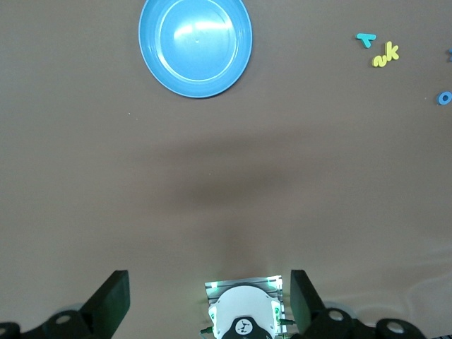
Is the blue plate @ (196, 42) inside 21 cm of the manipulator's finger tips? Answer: no
